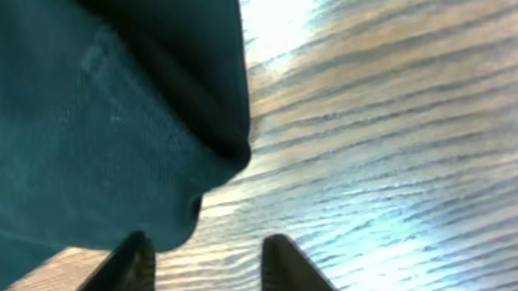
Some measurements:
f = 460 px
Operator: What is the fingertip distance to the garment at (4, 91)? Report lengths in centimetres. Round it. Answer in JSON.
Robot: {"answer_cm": 12}
